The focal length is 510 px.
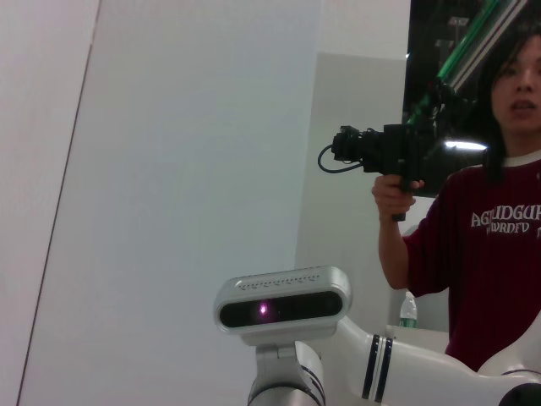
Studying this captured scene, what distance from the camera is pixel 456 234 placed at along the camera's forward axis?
3.629 ft

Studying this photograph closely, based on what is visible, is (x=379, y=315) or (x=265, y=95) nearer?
(x=265, y=95)

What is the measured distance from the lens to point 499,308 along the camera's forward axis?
0.988m

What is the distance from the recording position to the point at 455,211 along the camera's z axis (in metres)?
1.113

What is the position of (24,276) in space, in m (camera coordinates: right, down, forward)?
(-0.340, 0.100, 0.735)

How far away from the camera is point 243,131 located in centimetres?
87.4

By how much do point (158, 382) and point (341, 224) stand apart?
1162 mm

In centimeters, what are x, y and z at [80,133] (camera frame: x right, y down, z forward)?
(-29.9, -11.7, 84.3)

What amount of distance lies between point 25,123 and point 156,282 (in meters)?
0.298

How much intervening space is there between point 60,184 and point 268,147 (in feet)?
1.109

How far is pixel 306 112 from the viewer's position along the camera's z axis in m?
0.896

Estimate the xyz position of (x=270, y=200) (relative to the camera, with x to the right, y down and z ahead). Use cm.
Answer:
(0.8, -0.9, 85.3)

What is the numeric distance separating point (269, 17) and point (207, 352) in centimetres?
58.5

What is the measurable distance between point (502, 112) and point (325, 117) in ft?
2.947

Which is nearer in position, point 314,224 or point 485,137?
point 485,137

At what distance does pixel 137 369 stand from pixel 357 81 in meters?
1.451

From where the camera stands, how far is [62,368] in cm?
76.9

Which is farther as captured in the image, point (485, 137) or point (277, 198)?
point (485, 137)

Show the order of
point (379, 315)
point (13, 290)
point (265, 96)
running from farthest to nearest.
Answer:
point (379, 315)
point (265, 96)
point (13, 290)

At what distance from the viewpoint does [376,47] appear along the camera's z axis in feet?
6.408

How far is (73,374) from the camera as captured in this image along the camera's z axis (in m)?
0.770

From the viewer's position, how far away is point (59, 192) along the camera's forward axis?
81.2 centimetres

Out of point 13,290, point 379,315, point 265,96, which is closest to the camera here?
point 13,290
